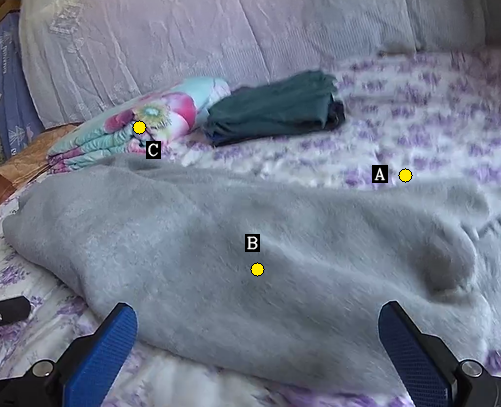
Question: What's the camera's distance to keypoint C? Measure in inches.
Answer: 23.9 inches

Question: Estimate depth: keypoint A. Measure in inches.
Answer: 12.8 inches

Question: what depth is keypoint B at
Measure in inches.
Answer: 6.6 inches

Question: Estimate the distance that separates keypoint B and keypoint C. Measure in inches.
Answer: 21.3 inches

